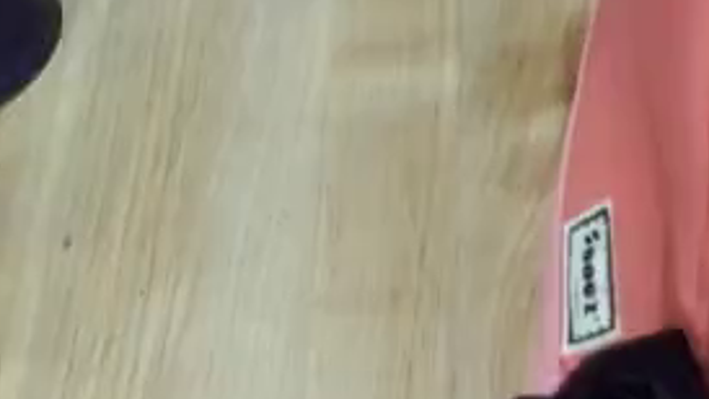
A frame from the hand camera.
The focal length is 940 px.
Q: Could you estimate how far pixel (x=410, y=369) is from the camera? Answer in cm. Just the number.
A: 27.7
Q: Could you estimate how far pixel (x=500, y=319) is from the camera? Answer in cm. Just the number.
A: 27.7
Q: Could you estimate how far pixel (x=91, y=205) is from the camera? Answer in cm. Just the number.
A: 33.7
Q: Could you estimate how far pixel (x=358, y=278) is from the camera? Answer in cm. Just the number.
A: 29.7
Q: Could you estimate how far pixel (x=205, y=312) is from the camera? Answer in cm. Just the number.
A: 30.4
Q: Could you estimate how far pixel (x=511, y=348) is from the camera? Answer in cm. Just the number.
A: 27.2
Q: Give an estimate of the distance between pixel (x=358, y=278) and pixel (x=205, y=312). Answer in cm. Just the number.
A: 5.0
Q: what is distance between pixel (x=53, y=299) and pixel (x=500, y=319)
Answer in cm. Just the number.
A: 14.7
